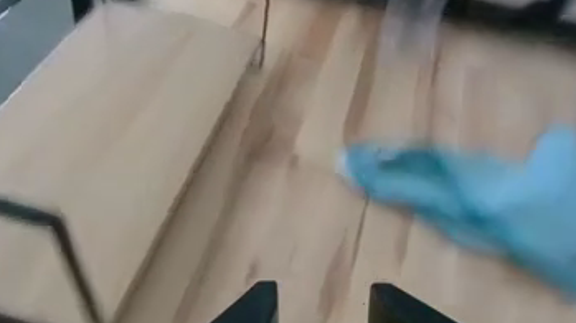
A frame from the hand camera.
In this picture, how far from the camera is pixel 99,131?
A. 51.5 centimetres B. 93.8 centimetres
A
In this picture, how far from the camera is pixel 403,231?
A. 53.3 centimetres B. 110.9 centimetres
A
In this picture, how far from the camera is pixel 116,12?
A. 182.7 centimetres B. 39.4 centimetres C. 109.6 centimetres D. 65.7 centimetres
D
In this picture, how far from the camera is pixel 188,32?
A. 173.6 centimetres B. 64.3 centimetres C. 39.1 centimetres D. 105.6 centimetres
B
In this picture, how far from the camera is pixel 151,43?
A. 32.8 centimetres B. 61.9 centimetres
B
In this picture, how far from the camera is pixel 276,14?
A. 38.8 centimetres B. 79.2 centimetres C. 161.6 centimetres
B
